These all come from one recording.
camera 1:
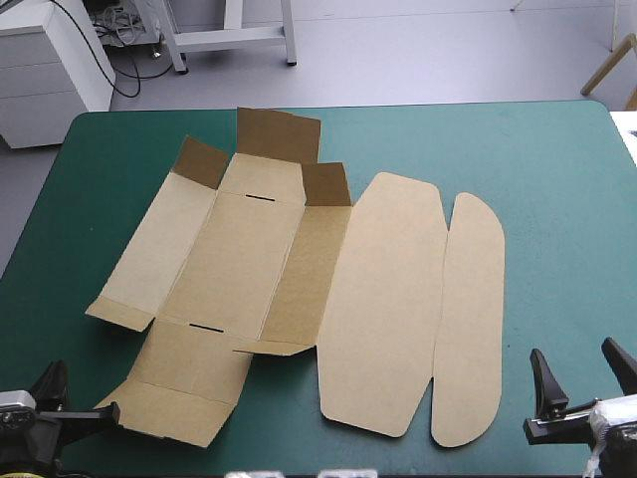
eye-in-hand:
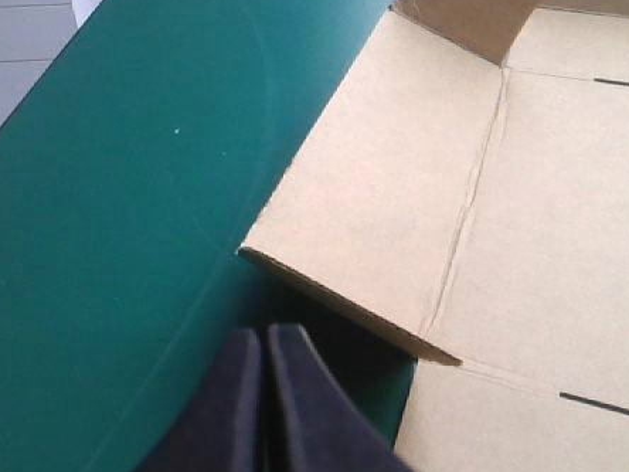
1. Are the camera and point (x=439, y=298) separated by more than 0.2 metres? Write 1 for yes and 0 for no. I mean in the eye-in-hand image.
1
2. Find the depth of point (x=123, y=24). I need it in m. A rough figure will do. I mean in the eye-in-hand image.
0.62 metres
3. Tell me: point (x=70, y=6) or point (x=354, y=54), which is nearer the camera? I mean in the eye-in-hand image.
point (x=354, y=54)
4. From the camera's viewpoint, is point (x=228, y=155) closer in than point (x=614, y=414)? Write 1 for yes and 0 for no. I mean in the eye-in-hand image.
0
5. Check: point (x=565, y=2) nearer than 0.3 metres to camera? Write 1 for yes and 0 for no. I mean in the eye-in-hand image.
0
